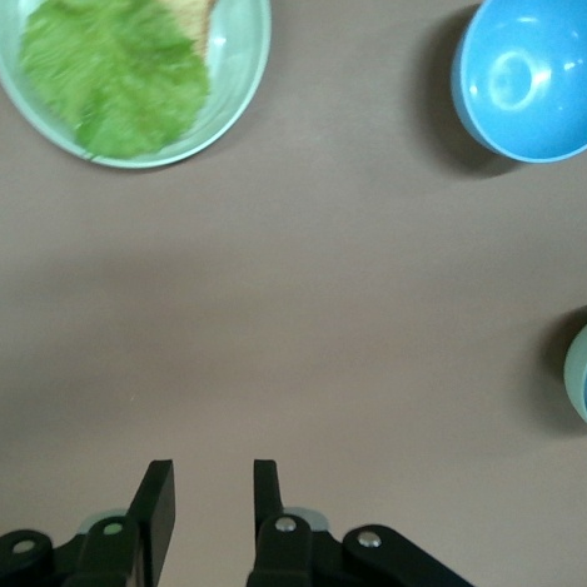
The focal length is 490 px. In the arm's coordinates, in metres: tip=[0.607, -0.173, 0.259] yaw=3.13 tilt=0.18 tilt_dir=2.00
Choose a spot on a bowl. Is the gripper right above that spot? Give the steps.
Bowl: pixel (545, 68)
Spot straight below the gripper: (208, 302)
Offset right in the picture: about 0.271 m
Offset up in the picture: about 0.185 m
Picture right, in the arm's axes = (cos(yaw), sin(yaw)) = (cos(3.13), sin(3.13)) = (-1.000, 0.012)
Picture up, in the arm's axes = (-sin(yaw), cos(yaw)) = (-0.012, -1.000)
Move = offset right * picture right + offset up * picture up = 0.271 * (-1.000, 0.012) + 0.185 * (-0.012, -1.000) = (-0.273, -0.182) m
Goal = tip + move = (0.607, -0.173) + (-0.273, -0.182) = (0.334, -0.355) m
Distance to move = sqrt((-0.273)^2 + (-0.182)^2) = 0.328 m
Lined up (within 0.02 m)? 0.328 >= 0.02, so no
